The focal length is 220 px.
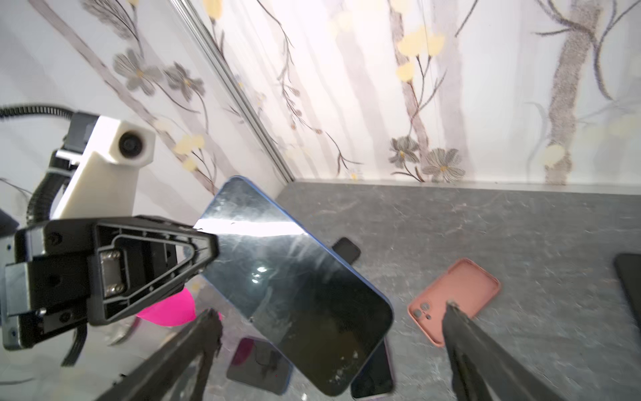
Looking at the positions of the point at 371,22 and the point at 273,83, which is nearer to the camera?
the point at 371,22

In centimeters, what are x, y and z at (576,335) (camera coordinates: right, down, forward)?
(33.2, 18.1, 30.4)

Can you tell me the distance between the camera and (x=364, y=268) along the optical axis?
50.7 centimetres

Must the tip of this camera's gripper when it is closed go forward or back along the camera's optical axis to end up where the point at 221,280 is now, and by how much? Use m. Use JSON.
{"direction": "forward", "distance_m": 0.065}

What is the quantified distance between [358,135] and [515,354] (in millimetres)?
541

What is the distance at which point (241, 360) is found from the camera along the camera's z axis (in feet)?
1.547

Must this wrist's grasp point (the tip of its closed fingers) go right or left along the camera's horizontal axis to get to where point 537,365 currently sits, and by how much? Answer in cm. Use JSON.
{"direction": "right", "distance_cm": 27.7}

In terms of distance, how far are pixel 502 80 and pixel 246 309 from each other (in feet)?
1.777

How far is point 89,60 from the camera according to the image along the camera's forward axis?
1.684ft

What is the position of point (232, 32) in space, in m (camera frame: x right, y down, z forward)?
(-0.273, -0.422, 0.637)

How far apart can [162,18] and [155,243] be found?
2.327 feet

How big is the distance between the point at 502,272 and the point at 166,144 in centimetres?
84.1

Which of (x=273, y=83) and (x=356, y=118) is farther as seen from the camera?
(x=273, y=83)

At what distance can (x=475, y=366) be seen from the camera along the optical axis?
2.94 inches

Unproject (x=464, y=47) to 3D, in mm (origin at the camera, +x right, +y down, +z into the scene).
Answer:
(252, -254, 423)

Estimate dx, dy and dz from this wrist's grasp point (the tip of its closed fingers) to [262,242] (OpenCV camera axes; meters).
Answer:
(-0.045, -0.018, 0.062)

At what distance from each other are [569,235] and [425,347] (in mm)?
307

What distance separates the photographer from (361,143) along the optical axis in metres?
0.683

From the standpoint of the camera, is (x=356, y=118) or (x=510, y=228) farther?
(x=356, y=118)

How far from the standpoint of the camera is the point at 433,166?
1.994 feet

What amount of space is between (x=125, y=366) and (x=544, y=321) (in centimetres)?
90.7

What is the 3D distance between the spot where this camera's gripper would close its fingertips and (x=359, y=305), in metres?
0.056

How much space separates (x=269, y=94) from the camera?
2.391 feet

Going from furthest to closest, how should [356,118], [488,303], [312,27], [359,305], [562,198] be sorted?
[356,118], [312,27], [562,198], [488,303], [359,305]

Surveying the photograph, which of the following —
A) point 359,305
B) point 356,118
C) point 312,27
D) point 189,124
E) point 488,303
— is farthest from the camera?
point 189,124

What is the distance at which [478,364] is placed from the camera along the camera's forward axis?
0.237ft

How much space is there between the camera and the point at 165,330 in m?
0.614
